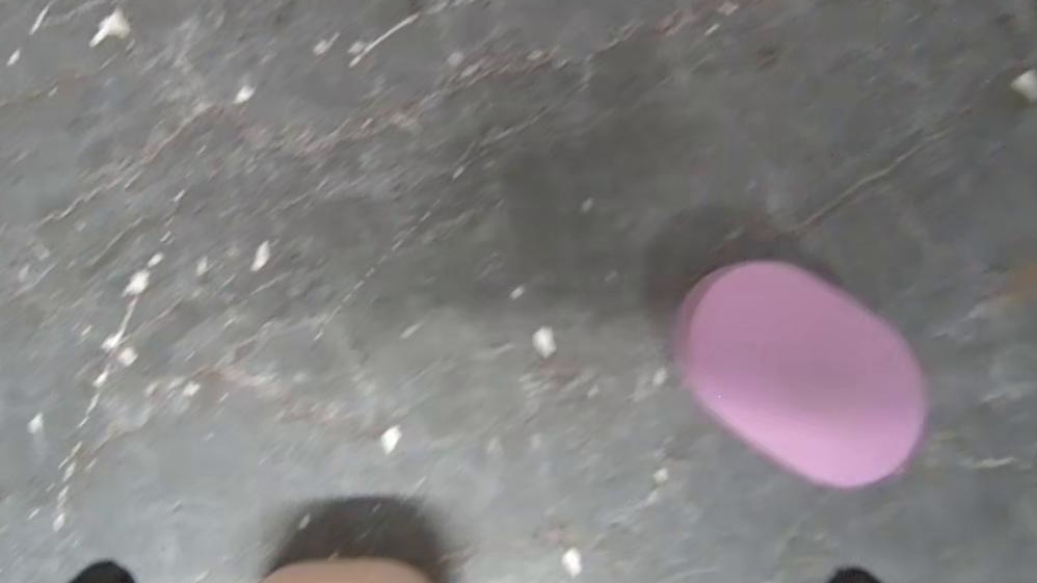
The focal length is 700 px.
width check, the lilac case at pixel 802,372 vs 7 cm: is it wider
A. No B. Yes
A
